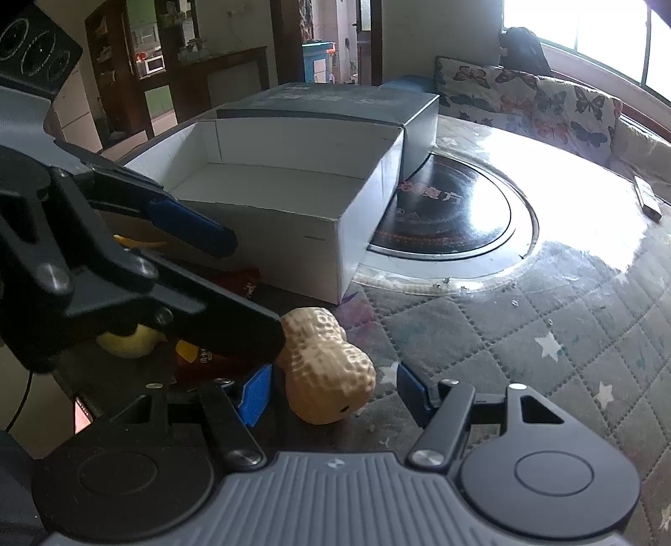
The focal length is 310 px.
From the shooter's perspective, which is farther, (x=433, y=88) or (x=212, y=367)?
(x=433, y=88)

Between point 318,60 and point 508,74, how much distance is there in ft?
7.21

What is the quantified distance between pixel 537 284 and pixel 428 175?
19.5 cm

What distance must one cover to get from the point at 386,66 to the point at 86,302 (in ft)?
7.42

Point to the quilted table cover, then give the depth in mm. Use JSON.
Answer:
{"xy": [524, 336], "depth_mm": 186}

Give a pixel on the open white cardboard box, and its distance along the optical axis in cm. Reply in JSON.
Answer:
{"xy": [293, 201], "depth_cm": 30.4}

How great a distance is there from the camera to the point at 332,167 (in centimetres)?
33.6

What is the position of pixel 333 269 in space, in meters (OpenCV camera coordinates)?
(-0.002, -0.012, 0.189)

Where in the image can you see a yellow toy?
(124,342)

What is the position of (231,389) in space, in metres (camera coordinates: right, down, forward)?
(-0.033, 0.032, 0.091)

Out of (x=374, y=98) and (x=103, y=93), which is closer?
(x=374, y=98)

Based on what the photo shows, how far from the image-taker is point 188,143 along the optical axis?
345 mm

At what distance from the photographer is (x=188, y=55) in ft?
5.74

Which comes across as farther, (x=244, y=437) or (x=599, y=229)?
(x=599, y=229)

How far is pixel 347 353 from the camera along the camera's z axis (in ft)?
0.43

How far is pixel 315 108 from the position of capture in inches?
13.06

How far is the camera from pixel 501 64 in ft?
4.35

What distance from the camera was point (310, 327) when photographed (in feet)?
0.47

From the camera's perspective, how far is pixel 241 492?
43 mm

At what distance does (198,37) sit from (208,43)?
130 mm
